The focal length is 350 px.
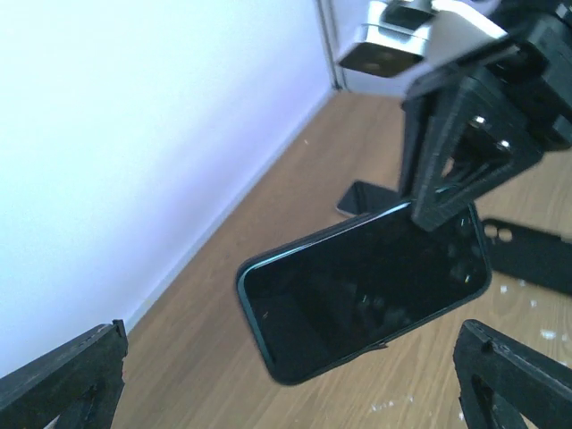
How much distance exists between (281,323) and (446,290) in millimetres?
102

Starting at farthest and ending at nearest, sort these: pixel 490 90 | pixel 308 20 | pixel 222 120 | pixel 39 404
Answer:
pixel 308 20 > pixel 222 120 > pixel 490 90 > pixel 39 404

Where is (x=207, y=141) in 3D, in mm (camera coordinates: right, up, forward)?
(-129, 128, 588)

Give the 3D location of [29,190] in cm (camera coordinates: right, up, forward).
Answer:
(-29.5, 3.2, 40.2)

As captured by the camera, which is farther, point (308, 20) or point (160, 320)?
point (308, 20)

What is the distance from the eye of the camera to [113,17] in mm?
419

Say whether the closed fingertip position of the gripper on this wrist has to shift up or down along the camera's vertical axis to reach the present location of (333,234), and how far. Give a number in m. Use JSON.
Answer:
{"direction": "up", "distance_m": 0.025}

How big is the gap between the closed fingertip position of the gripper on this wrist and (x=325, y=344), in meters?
0.110

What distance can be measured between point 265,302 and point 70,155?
367mm

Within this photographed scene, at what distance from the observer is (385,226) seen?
0.653ft

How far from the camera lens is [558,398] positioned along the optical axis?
58 mm

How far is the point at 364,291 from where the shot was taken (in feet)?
0.654

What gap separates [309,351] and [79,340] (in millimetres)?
137

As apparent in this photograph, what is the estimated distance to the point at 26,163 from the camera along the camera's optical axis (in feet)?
1.283

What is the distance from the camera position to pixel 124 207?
501 millimetres

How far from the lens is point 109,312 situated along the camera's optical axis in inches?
20.85

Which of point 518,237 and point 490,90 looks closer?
point 490,90

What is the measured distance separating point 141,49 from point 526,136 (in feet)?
1.484

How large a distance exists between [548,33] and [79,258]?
52.6cm

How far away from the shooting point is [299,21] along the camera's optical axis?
26.82 inches

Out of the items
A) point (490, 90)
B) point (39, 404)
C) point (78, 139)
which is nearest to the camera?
point (39, 404)

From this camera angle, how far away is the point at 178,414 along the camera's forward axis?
1.413 feet

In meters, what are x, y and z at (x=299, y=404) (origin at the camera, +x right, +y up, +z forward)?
(0.017, -0.212, 0.398)

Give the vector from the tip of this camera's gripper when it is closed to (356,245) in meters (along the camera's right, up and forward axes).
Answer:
(0.039, 0.019, 0.101)

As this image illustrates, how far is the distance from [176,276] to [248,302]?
0.424 metres

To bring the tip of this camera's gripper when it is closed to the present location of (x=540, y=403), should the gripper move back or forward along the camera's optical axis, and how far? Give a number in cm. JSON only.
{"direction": "back", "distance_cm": 3.3}

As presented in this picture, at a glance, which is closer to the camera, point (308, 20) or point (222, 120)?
point (222, 120)
